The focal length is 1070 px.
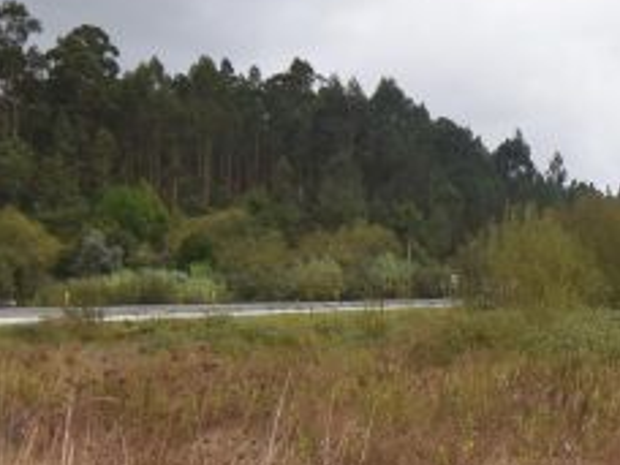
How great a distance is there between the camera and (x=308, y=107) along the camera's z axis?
3230 inches

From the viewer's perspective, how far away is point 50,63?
6803cm

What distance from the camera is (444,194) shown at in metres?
77.2

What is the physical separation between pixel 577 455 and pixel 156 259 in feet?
147

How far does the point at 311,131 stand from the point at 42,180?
2756 centimetres

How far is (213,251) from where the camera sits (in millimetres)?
51146

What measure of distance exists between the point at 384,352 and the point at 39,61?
5471 centimetres

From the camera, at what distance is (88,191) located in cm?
6017

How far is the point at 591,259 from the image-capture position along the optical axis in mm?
24815

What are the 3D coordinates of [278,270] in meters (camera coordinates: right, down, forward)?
(-0.88, 1.59, 44.71)

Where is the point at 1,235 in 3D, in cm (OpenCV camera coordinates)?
(-1004, 31, 4178)

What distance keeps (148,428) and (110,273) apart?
3549 centimetres

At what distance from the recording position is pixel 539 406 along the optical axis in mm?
9161

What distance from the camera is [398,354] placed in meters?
16.1

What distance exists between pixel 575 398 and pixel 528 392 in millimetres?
873

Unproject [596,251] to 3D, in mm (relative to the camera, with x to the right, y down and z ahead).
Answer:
(7998, 462, 29219)

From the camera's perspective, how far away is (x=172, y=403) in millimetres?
9276
